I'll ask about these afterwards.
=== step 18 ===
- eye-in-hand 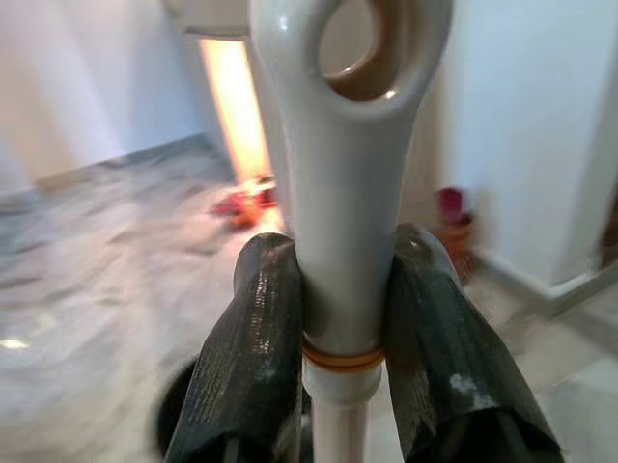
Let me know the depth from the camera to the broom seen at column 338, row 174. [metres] 0.065 m
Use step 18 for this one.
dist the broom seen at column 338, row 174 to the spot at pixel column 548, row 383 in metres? 1.063 m
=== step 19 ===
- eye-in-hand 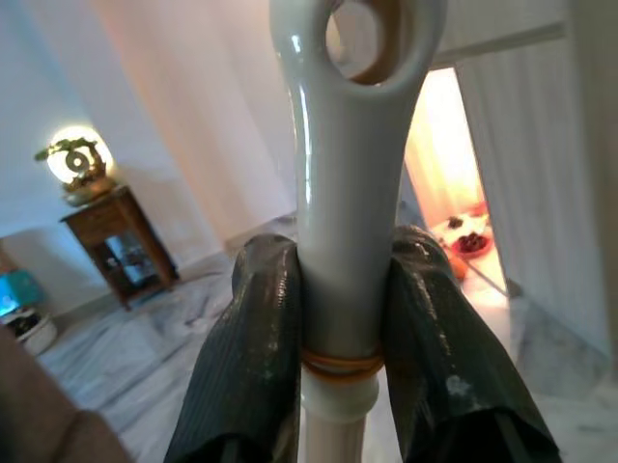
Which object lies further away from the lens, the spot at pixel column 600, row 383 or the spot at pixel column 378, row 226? the spot at pixel column 600, row 383
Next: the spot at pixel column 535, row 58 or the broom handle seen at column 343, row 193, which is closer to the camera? the broom handle seen at column 343, row 193
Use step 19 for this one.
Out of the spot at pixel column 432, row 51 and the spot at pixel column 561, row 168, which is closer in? the spot at pixel column 432, row 51
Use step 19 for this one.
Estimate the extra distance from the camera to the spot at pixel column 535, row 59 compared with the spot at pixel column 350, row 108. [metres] 0.709 m
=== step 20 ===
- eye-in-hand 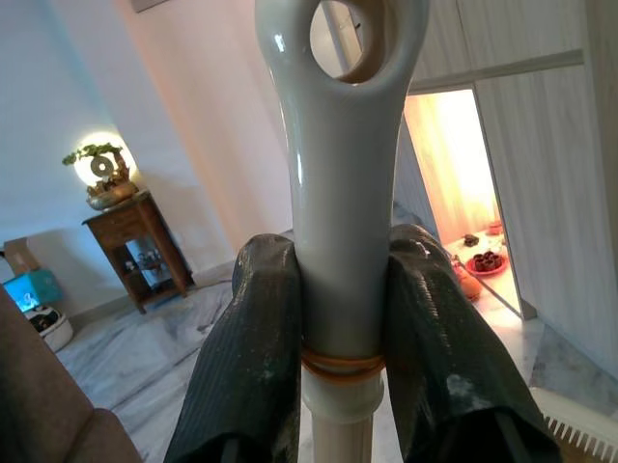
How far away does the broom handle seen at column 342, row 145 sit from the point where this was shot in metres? 0.068 m
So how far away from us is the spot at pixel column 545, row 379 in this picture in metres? 1.044 m
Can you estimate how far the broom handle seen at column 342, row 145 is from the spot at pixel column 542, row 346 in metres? 1.328 m
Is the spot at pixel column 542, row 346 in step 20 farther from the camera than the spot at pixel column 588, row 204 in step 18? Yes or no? yes
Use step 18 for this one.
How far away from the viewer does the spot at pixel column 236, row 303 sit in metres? 0.073 m
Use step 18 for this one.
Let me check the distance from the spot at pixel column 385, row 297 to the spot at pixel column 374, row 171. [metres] 0.030 m
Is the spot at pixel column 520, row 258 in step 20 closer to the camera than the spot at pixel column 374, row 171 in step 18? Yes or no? no
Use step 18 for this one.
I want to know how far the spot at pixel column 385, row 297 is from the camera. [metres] 0.083 m
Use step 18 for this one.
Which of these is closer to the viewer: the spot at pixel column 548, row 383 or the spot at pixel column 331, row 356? the spot at pixel column 331, row 356
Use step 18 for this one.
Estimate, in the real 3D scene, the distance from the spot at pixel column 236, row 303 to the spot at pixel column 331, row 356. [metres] 0.031 m
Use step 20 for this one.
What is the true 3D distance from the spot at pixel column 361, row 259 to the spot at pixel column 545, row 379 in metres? 1.218 m
